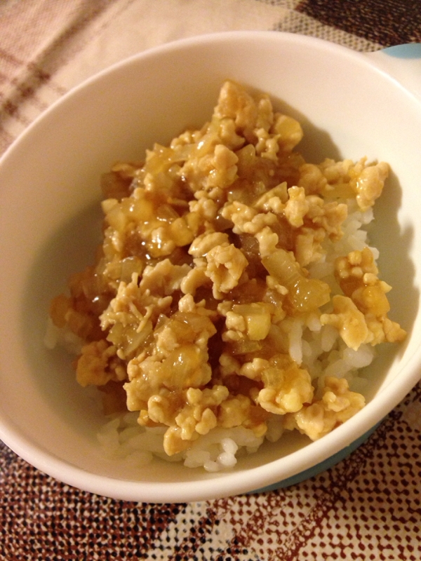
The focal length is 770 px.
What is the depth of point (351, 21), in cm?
25.6
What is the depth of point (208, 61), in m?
0.215
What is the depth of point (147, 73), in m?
0.216
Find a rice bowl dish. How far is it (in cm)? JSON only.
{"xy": [229, 291], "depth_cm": 18.9}
